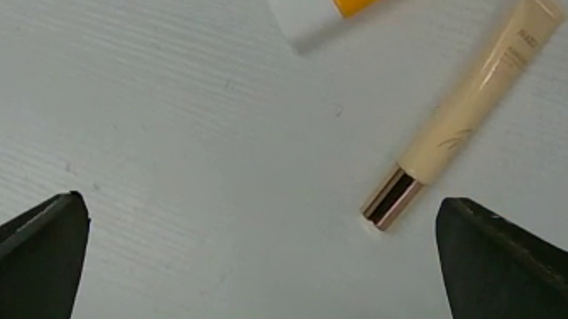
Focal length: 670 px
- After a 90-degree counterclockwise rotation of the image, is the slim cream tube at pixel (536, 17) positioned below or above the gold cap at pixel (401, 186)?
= above
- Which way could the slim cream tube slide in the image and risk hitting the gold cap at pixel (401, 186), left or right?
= left
